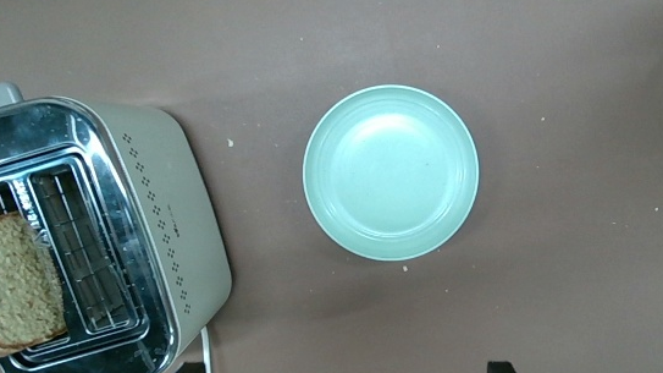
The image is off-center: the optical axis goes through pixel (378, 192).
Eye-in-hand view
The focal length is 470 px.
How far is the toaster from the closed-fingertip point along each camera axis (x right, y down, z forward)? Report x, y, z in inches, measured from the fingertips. [-8.2, -2.8, 8.2]
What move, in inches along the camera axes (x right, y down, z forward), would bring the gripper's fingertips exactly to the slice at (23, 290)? [-10.8, 0.7, 8.4]
